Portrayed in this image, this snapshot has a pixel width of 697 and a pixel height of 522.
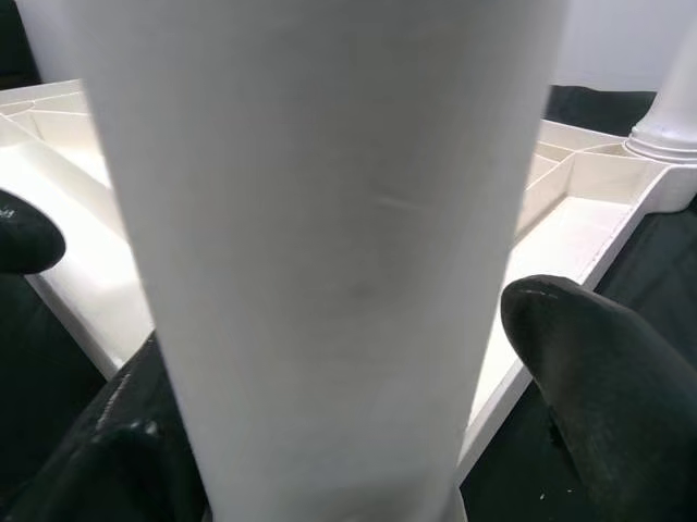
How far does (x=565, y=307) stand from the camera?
0.258ft

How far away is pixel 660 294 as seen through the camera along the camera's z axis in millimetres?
225

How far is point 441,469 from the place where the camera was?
0.220 ft

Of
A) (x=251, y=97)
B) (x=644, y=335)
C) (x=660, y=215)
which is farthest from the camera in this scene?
(x=660, y=215)

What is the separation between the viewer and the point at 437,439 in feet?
0.207

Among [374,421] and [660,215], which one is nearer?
[374,421]

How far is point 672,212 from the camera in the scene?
0.971 ft

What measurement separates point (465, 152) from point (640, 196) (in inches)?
11.13

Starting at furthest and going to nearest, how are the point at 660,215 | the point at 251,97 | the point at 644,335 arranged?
the point at 660,215, the point at 644,335, the point at 251,97

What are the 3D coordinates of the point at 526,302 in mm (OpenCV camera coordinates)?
(35, 9, 87)

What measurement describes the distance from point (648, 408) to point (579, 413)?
0.034 feet

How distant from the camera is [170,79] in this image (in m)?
0.045

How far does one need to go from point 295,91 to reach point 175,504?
0.181ft

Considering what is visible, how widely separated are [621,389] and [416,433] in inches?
1.23

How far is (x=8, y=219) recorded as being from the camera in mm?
122

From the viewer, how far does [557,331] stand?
78mm

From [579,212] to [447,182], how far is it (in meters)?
0.283

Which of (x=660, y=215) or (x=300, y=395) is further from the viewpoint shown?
(x=660, y=215)

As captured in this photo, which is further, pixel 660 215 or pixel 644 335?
pixel 660 215

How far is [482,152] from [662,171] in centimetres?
30.3

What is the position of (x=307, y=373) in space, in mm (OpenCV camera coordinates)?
(-5, 14, 53)

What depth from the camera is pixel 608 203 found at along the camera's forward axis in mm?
303

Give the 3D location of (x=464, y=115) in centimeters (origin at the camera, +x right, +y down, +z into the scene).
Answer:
(1.2, -1.5, 4.7)
